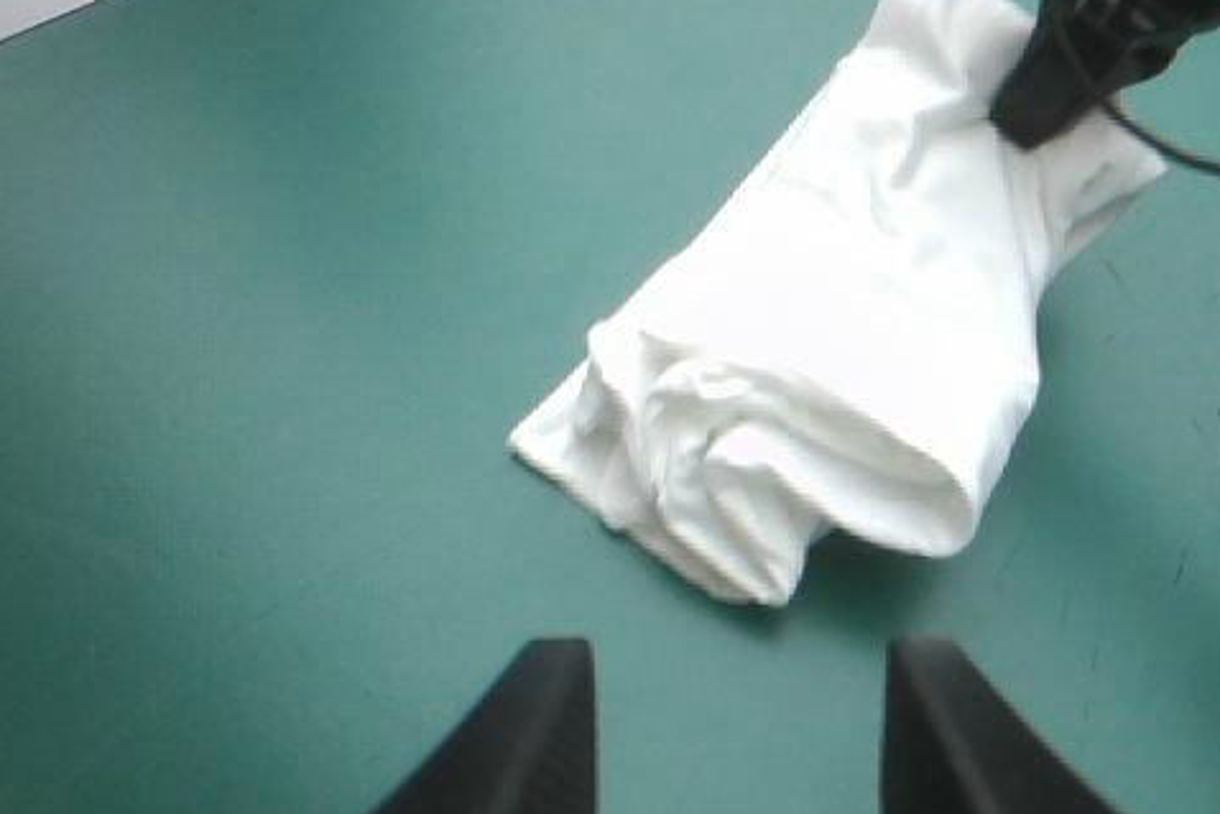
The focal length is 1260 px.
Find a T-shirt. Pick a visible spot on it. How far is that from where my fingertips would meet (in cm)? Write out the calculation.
Where the fingertips would meet: at (754, 725), depth ≈ 12.0 cm
T-shirt: at (825, 355), depth ≈ 43.6 cm
Ahead = object depth - fingertip depth = 43.6 - 12.0 = 31.6 cm
Right of the fingertips ≈ 2.9 cm
Down from the fingertips ≈ -4.5 cm
Distance = √(ahead² + right² + down²) = √(31.6² + 2.9² + (-4.5)²) = 32.1 cm
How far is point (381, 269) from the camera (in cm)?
55.2
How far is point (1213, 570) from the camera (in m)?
0.50
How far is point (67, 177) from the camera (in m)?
0.57
